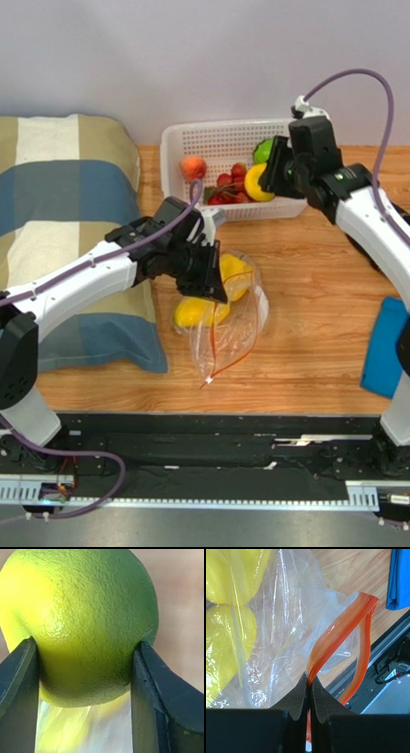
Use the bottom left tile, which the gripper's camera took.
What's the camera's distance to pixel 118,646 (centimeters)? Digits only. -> 13.1
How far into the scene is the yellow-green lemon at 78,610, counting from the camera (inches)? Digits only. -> 4.9
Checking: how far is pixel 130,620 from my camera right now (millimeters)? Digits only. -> 133
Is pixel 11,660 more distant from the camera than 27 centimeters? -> No
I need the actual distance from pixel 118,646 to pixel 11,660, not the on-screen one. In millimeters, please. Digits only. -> 36
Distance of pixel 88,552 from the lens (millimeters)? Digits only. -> 134
